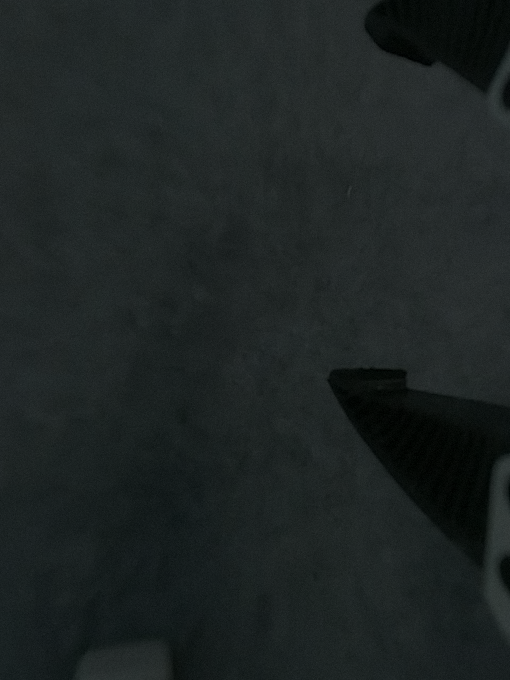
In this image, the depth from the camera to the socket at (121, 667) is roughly 17 cm.
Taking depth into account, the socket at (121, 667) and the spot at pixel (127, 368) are 10 cm apart.
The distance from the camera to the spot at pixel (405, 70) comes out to 20 cm.
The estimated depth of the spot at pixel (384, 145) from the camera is 19 cm.
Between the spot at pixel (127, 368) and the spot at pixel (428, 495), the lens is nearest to the spot at pixel (428, 495).
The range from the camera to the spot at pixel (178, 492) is 17 cm.
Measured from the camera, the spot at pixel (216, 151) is 18 cm away.
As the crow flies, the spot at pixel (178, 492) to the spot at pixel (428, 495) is 11 cm.
